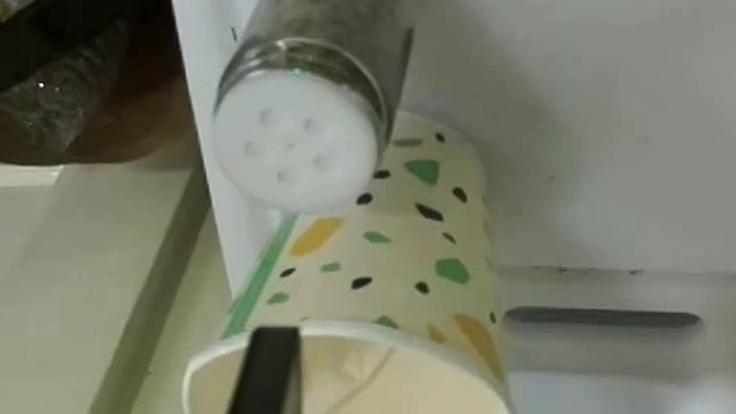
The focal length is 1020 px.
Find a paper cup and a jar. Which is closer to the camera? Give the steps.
Paper cup: pixel (374, 275), depth ≈ 26.0 cm
Jar: pixel (318, 64), depth ≈ 22.8 cm
Comparison: 22.8 < 26.0
Answer: jar
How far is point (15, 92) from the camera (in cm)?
54.3
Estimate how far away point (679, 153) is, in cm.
33.1
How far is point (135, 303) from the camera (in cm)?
57.5
